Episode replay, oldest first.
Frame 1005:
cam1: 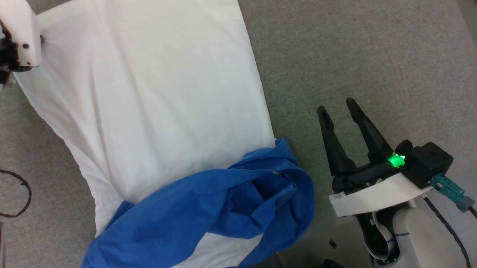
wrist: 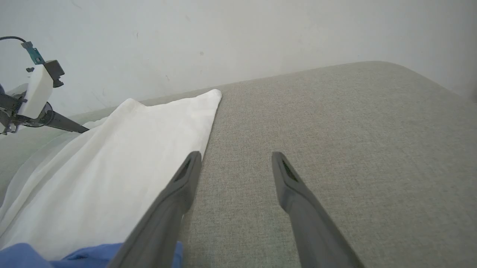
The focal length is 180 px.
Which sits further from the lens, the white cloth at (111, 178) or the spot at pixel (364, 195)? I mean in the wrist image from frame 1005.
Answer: The white cloth at (111, 178) is deeper.
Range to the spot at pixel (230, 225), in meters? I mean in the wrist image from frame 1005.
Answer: 0.161 m from the camera.
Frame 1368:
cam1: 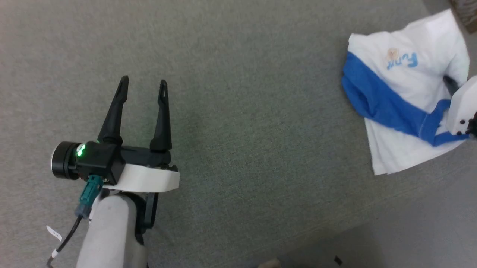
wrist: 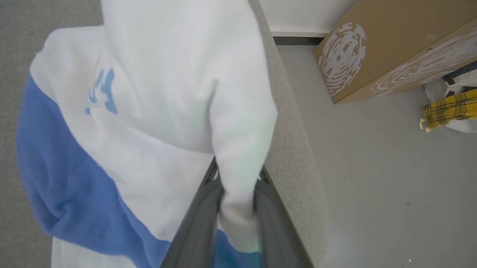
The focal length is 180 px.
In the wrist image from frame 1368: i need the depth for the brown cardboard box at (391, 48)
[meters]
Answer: Close to 0.508 m.
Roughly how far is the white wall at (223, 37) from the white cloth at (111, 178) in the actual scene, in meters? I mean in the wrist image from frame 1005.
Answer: Roughly 0.420 m in a straight line.
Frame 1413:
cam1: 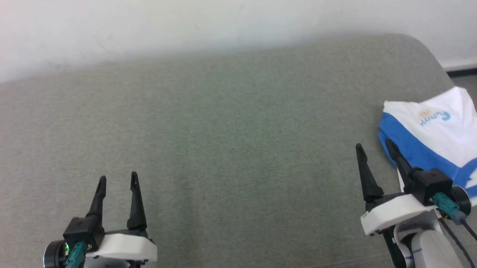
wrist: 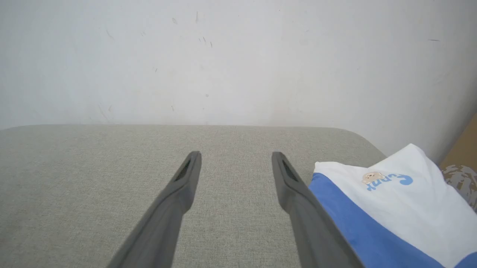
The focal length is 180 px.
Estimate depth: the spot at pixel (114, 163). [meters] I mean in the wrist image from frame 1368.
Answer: The depth is 0.108 m.
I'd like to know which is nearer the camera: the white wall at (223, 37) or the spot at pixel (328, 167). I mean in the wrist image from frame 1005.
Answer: the spot at pixel (328, 167)
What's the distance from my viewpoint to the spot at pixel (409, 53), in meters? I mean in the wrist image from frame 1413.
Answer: It's roughly 0.517 m from the lens.
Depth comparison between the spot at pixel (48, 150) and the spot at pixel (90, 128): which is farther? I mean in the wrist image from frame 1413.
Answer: The spot at pixel (90, 128) sits farther back.
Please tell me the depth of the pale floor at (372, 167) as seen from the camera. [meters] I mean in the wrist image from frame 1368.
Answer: I'd estimate 0.719 m.
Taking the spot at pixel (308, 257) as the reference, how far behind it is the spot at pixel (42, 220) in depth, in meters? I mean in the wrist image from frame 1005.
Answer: by 0.132 m
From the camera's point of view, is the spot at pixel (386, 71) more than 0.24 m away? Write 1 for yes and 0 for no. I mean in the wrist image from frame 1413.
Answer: 1
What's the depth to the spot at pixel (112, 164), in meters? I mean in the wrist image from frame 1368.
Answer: Roughly 0.108 m.
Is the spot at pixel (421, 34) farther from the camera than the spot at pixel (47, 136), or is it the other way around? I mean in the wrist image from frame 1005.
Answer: The spot at pixel (421, 34), by depth.
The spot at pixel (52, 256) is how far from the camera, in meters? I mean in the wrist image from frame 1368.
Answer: Somewhere near 0.113 m.
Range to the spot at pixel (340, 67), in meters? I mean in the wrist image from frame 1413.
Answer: Estimated at 0.544 m.
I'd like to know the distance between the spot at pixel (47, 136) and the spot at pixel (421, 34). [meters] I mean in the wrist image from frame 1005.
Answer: About 0.958 m.
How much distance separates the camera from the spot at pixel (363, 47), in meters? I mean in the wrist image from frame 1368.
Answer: Its depth is about 0.579 m.
